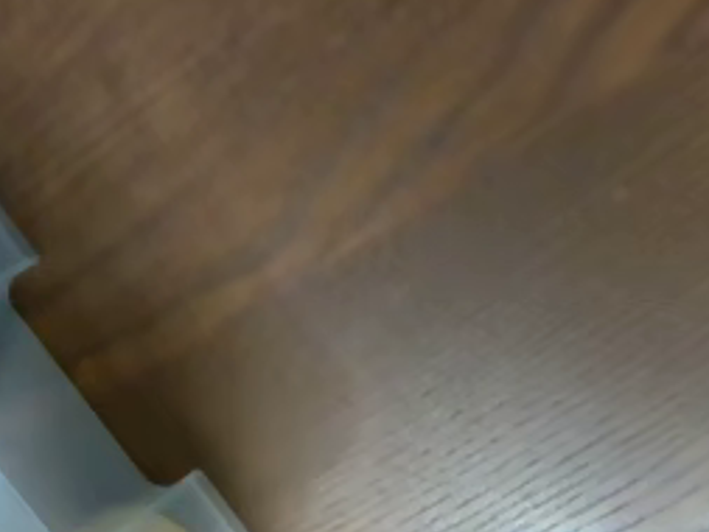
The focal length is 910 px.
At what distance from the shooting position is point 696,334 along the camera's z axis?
0.319 m

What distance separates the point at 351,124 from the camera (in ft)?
1.100

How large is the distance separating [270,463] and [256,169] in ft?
0.382

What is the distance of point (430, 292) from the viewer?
34.0cm

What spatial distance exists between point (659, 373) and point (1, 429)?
236 millimetres

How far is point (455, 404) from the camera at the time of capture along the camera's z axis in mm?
346

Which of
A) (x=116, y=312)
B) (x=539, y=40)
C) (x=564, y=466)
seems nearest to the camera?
(x=539, y=40)

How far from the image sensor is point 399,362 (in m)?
0.348

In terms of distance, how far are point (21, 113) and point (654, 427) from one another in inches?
10.38

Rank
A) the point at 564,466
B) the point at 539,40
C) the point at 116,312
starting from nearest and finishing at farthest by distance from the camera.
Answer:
the point at 539,40, the point at 564,466, the point at 116,312

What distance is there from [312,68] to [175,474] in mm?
171

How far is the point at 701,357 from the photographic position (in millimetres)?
320

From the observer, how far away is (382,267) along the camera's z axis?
34.2 centimetres

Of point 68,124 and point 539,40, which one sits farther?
point 68,124

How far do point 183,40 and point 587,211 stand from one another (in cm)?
15.6

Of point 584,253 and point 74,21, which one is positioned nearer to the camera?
point 584,253

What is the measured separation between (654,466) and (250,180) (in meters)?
0.186

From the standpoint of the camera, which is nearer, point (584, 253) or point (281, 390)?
point (584, 253)

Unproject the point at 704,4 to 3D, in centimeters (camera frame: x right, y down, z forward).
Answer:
(11.7, -8.8, 29.9)

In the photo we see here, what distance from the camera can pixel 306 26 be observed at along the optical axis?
13.09 inches

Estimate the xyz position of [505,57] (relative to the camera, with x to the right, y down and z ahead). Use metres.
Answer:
(0.053, -0.072, 0.318)

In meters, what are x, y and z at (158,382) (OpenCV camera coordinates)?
(-0.076, 0.047, 0.373)

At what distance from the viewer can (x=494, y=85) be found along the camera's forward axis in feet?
1.052
